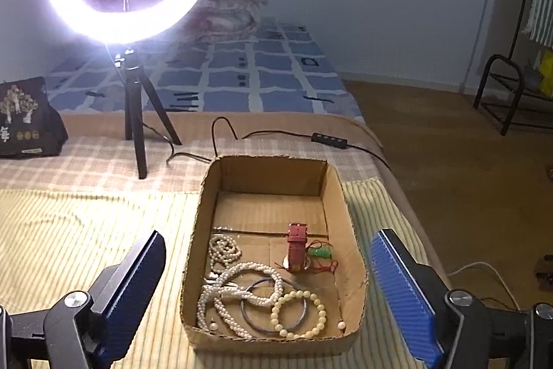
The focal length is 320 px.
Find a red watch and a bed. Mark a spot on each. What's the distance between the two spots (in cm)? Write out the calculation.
Red watch: pixel (297, 245), depth ≈ 33.4 cm
Bed: pixel (76, 250), depth ≈ 35.6 cm
Difference across the image ≈ 28.5 cm
Depth difference = 35.6 − 33.4 = 2.2 cm
Distance = √(difference across the image² + depth difference²) = √(28.5² + 2.2²) = 28.6 cm
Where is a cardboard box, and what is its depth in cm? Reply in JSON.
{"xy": [275, 342], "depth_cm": 23.6}
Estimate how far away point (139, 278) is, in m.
0.090
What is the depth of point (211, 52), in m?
1.096
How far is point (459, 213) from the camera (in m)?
0.937
